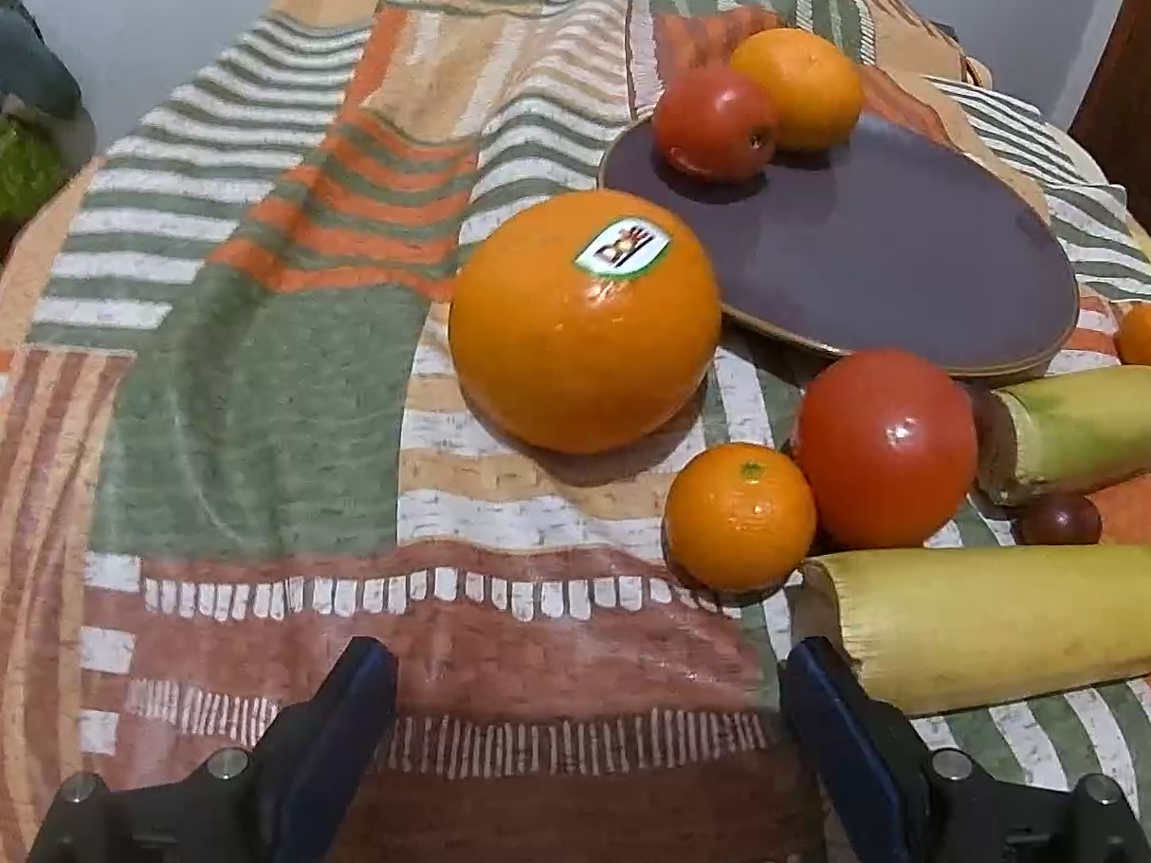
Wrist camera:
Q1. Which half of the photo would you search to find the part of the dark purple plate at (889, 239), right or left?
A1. right

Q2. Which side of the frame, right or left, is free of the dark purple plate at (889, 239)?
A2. left

